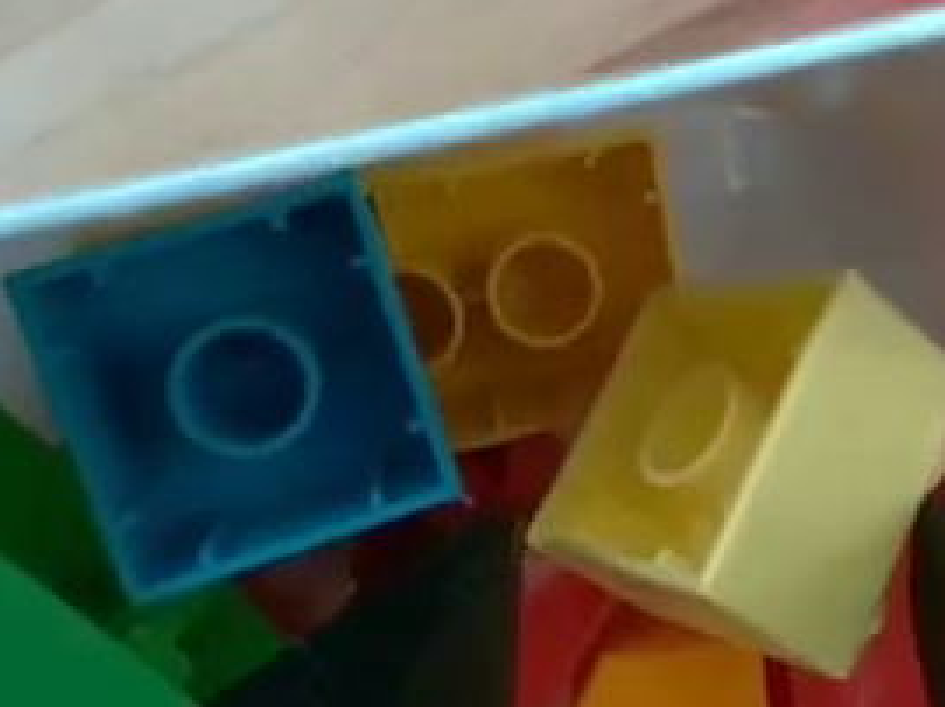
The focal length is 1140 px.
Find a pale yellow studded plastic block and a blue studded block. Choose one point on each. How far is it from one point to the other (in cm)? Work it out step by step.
Pale yellow studded plastic block: at (750, 470), depth ≈ 9.9 cm
Blue studded block: at (236, 386), depth ≈ 10.7 cm
Offset in the image plane ≈ 4.8 cm
Depth offset = 10.7 − 9.9 = 0.8 cm
Straight-line distance = √(offset in the image plane² + depth offset²) = √(4.8² + 0.8²) = 4.9 cm
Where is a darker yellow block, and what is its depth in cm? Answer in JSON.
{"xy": [516, 278], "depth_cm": 12.9}
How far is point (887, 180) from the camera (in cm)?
14.0
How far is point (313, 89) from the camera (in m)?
0.147
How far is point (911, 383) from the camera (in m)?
0.106
